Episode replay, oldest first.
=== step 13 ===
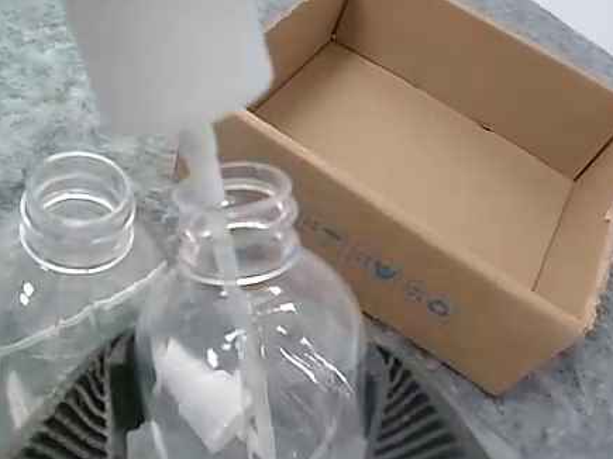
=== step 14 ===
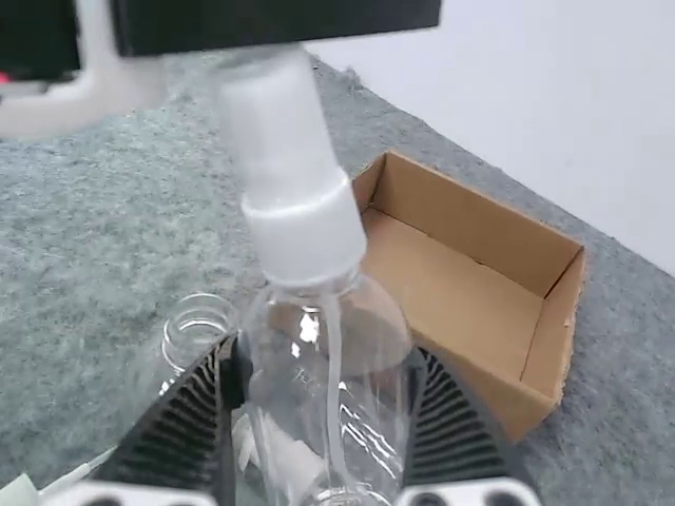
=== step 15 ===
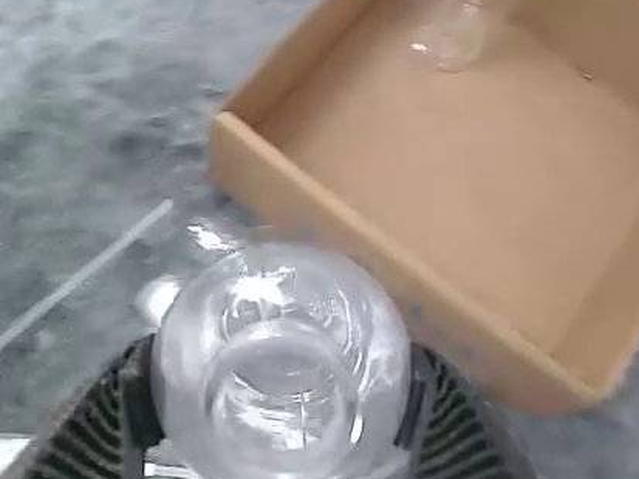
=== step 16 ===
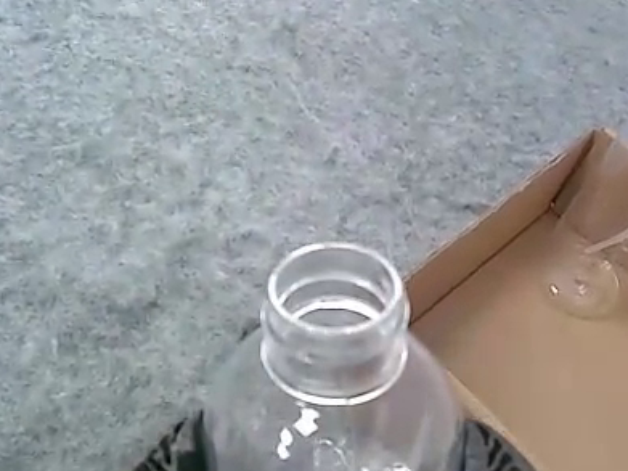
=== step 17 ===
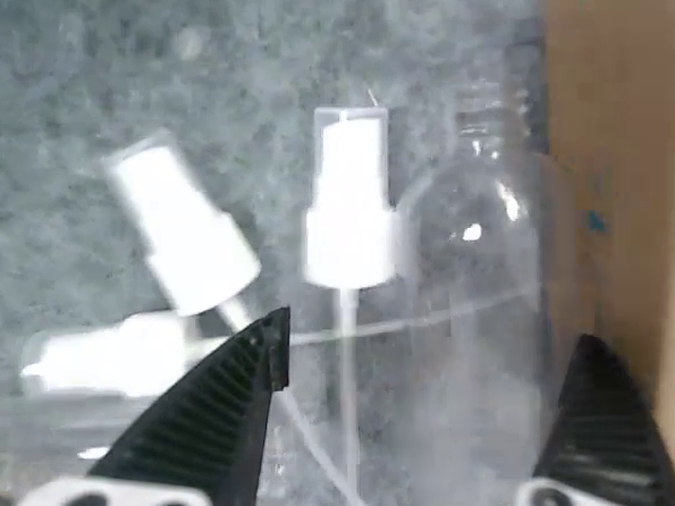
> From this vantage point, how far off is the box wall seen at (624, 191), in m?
0.096
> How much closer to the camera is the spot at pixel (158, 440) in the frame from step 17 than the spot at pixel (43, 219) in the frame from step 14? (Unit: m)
0.249
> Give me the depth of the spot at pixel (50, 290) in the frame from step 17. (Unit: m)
0.141
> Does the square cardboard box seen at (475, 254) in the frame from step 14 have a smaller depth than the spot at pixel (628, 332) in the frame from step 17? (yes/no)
No
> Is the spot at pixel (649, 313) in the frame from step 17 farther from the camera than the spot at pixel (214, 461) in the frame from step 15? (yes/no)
No
